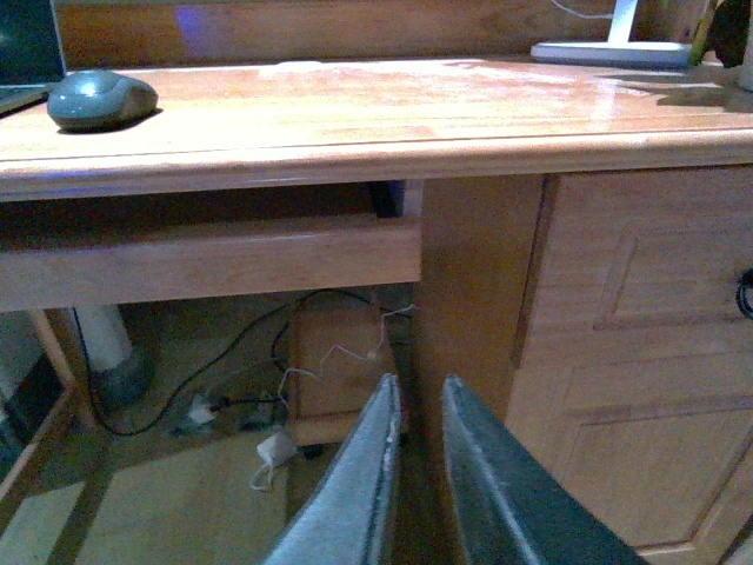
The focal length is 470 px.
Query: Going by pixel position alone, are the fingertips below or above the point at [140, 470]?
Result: Above.
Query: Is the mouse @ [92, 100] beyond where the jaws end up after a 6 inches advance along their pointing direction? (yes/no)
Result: Yes.
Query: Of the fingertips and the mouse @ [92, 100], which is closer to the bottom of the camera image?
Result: The fingertips.
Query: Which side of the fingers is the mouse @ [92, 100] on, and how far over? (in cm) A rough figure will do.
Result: Left by 21 centimetres.
